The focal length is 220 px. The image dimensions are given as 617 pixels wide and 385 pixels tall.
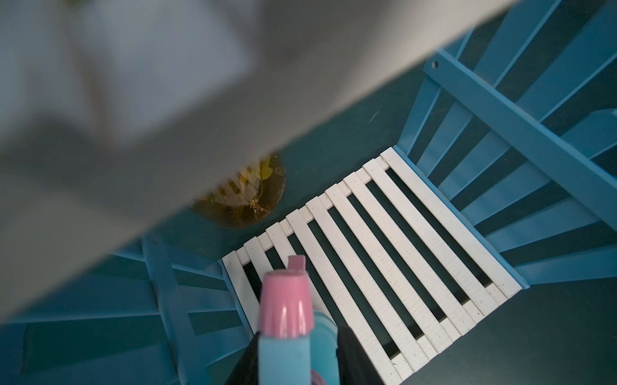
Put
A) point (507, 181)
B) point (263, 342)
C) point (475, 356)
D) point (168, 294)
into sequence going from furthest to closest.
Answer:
point (475, 356), point (507, 181), point (168, 294), point (263, 342)

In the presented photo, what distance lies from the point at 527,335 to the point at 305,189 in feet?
0.932

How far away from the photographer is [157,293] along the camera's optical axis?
146mm

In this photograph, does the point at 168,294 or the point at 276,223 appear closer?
the point at 168,294

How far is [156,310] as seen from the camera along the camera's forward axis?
14.0 centimetres

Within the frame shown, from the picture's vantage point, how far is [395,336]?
227 millimetres

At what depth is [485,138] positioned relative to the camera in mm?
182

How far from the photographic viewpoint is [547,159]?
147mm

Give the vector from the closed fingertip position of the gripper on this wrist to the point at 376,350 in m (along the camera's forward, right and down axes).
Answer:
(0.131, 0.074, 0.097)

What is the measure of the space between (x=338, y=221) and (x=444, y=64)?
7.18 inches

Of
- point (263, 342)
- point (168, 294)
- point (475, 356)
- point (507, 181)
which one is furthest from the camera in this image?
point (475, 356)

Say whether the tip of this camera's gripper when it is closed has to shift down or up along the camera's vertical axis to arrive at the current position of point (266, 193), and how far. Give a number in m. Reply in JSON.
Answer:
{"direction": "up", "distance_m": 0.058}

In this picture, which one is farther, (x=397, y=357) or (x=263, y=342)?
(x=397, y=357)

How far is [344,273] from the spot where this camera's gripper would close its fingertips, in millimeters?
175

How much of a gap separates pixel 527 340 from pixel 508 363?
31 mm

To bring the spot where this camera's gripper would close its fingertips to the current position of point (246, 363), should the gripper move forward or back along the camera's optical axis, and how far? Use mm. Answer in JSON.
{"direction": "back", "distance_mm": 27}

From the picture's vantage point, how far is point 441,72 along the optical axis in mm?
184

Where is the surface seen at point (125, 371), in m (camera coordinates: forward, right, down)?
(0.102, -0.086, 0.076)

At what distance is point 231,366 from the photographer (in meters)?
0.243

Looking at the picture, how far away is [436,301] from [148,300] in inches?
10.40

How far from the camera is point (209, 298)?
0.682ft

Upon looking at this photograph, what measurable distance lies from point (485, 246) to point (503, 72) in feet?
0.570

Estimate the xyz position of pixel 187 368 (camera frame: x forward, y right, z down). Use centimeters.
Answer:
(12.8, -7.1, 9.4)

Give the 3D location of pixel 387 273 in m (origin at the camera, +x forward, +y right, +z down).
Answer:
(0.247, 0.094, 0.080)

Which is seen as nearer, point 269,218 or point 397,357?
point 397,357

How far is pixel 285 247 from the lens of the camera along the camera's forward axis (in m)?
0.272

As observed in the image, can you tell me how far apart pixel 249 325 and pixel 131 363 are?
0.507 feet
